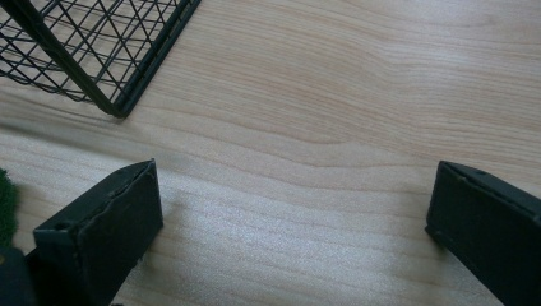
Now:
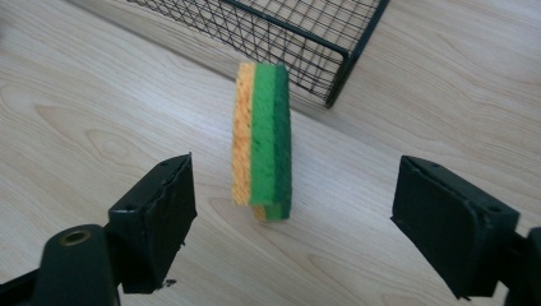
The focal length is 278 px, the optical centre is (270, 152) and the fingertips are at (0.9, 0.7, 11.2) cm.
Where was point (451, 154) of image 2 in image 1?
[380, 163]
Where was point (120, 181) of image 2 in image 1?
out of view
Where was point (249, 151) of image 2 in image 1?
out of view
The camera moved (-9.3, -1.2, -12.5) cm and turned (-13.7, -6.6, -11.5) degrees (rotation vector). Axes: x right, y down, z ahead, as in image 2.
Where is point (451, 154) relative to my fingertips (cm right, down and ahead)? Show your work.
Match in image 1: (380, 163)
Lens distortion: small
Without the rotation = (380, 163) rotated by (13.7, 6.6, 11.5) degrees = (422, 122)
Shift in y = 122 − 154 = -32 px
Pixels from centre = 122 − 152 = -30 px
Depth = (focal length × move down − pixels from centre × move ahead) ÷ shift = (278 × (-1.2) − (-30) × (-12.5)) ÷ (-32) = (-333.6 − 375) ÷ (-32) = -708.6 ÷ (-32) = 22.1 cm
Right of the camera ≈ 14.5 cm
Down from the camera ≈ 0.2 cm
Offset = (right, down, depth) − fingertips = (14.5, 0.2, 22.1) − (0.9, 0.7, 11.2) = (13.6, -0.5, 10.9) cm
Between the fingers? no
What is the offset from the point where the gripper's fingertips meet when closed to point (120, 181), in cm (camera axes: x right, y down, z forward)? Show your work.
Match in image 1: out of view, so can't triangulate
Depth by eye ≈ 23.0 cm
Right of the camera = (x − centre x) × depth ÷ focal length = (120 − 270) × 23.0 ÷ 278 = -12.4 cm
Down from the camera = (y − centre y) × depth ÷ focal length = (181 − 152) × 23.0 ÷ 278 = 2.4 cm
Offset = (right, down, depth) − fingertips = (-12.4, 2.4, 23.0) − (0.9, 0.7, 11.2) = (-13.3, 1.7, 11.8) cm
Between the fingers? no
